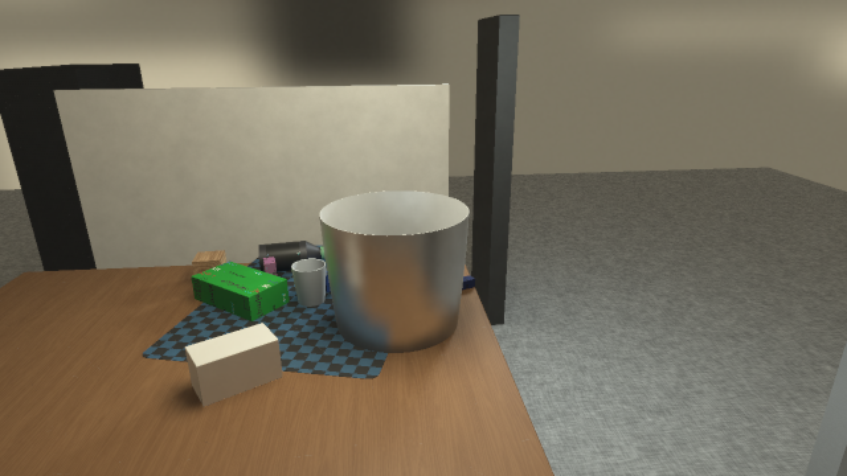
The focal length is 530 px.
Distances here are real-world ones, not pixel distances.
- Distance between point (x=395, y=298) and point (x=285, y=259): 411 mm
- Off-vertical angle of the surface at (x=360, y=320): 6°
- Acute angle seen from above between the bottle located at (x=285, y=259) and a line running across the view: 14°
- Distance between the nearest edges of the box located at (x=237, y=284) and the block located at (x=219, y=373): 135 mm
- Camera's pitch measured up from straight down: 70°
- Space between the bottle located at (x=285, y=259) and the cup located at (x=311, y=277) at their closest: 106 mm
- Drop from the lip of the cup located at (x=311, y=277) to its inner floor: 73 mm
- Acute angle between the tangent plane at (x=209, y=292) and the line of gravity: 0°
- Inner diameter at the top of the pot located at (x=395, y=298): 246 mm
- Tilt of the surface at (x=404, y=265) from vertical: 3°
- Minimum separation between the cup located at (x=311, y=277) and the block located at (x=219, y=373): 174 mm
